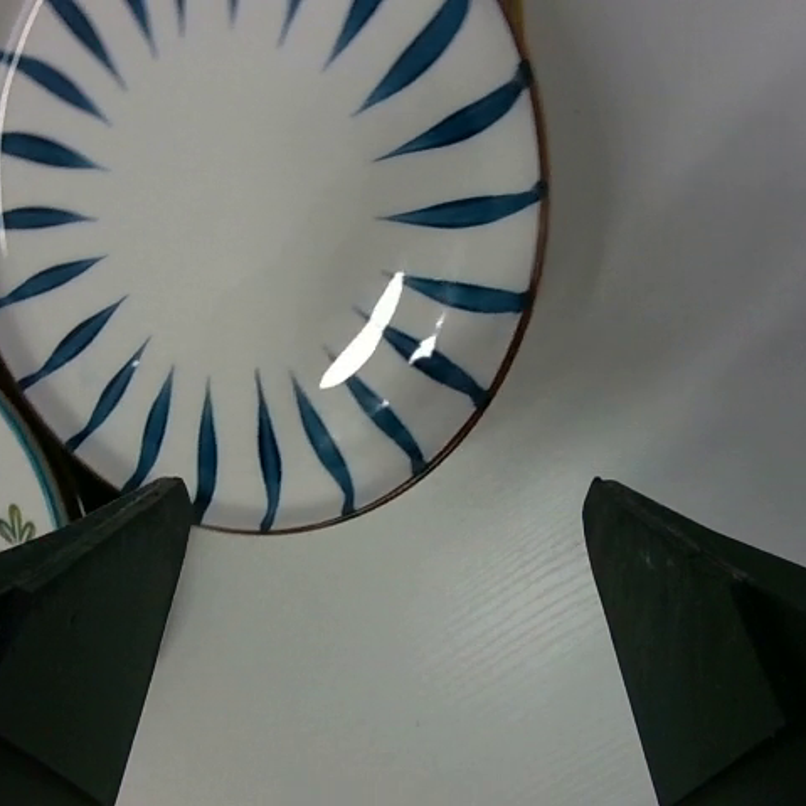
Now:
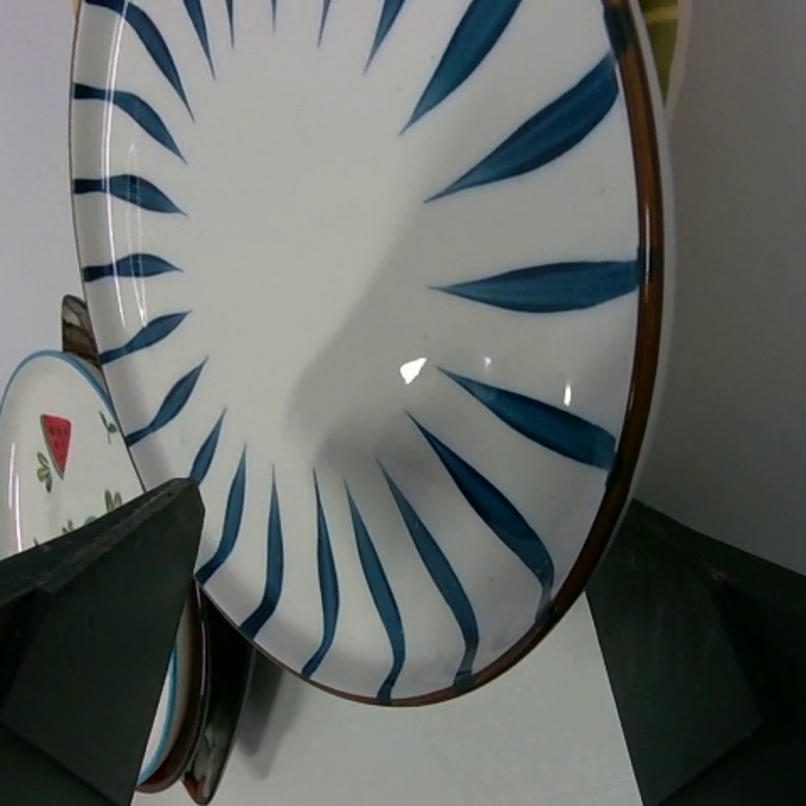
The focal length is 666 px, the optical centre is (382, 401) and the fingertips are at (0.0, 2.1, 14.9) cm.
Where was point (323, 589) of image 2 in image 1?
[265, 465]
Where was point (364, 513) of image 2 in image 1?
[310, 392]
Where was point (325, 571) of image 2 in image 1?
[266, 450]
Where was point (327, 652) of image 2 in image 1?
[275, 511]
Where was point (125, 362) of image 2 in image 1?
[12, 311]
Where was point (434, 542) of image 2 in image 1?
[377, 398]
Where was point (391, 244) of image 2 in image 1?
[341, 191]
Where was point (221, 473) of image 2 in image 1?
[139, 398]
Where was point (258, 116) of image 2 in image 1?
[207, 94]
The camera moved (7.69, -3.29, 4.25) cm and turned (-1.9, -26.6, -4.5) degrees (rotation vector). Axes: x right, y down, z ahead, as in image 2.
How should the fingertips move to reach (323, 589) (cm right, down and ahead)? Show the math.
Same point in image 1: (265, 465)
Lens distortion: small
Corrected for the turn = (265, 465) rotated by (1.9, 26.6, 4.5) degrees = (577, 447)
Disparity in x = 577 - 323 = 254 px
Pixels from centre = 577 - 382 = 195 px
Depth = (focal length × move right - pixels from centre × move ahead) / disparity = (666 × 7.69 - 195 × 4.25) / 254 = (5121.54 - 828.75) / 254 = 4292.79 / 254 = 16.9 cm
Right of the camera = (x - centre x) × depth / focal length = (323 - 382) × 16.9 / 666 = -1.5 cm
Down from the camera = (y - centre y) × depth / focal length = (589 - 401) × 16.9 / 666 = 4.8 cm
Offset = (right, down, depth) - fingertips = (-1.5, 4.8, 16.9) - (0.0, 2.1, 14.9) = (-1.5, 2.7, 2.0) cm
Is that point where the fingertips would close? no
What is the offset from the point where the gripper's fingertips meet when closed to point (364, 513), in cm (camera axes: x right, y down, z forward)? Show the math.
Same point in image 1: (310, 392)
Lens distortion: small
Corrected for the turn = (310, 392) rotated by (1.9, 26.6, 4.5) degrees = (632, 375)
Disparity in x = 632 - 364 = 268 px
Pixels from centre = 632 - 382 = 250 px
Depth = (focal length × move right - pixels from centre × move ahead) / disparity = (666 × 7.69 - 250 × 4.25) / 268 = (5121.54 - 1062.5) / 268 = 4059.04 / 268 = 15.1 cm
Right of the camera = (x - centre x) × depth / focal length = (364 - 382) × 15.1 / 666 = -0.4 cm
Down from the camera = (y - centre y) × depth / focal length = (513 - 401) × 15.1 / 666 = 2.5 cm
Offset = (right, down, depth) - fingertips = (-0.4, 2.5, 15.1) - (0.0, 2.1, 14.9) = (-0.4, 0.4, 0.2) cm
Is that point where the fingertips would close? yes
